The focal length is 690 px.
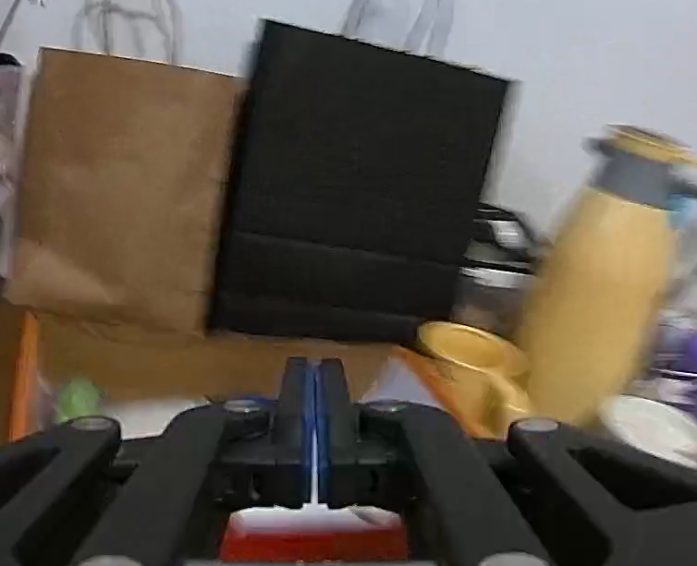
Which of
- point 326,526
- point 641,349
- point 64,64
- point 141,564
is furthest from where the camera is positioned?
point 641,349

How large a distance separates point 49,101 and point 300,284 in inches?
12.21

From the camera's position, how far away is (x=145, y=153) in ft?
2.089

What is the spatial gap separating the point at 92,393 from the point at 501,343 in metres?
0.391

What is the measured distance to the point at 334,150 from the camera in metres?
0.639

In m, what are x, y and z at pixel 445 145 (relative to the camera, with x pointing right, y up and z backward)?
(0.095, 0.133, -0.660)

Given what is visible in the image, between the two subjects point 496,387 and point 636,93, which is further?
point 636,93

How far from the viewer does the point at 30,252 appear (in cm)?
65.2

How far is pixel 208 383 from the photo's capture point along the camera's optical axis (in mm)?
576

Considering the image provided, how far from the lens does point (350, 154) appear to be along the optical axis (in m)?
0.644

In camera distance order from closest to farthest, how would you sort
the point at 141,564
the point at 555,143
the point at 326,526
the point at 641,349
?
the point at 141,564 < the point at 326,526 < the point at 641,349 < the point at 555,143

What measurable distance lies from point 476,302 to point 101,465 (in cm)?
67.8

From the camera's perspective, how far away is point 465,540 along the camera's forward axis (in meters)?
0.070

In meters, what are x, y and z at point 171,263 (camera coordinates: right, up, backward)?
(-0.174, 0.018, -0.666)

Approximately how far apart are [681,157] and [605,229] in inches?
4.12

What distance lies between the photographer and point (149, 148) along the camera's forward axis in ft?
2.087

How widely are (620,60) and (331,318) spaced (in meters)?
0.487

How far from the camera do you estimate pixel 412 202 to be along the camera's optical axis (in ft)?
2.213

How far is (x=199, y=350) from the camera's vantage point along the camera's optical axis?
0.563 metres

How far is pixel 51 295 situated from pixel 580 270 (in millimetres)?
519

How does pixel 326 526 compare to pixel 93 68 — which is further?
pixel 93 68

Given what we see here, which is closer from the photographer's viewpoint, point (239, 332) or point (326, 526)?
point (326, 526)

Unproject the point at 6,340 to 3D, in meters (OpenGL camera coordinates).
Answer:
(-0.314, -0.060, -0.585)
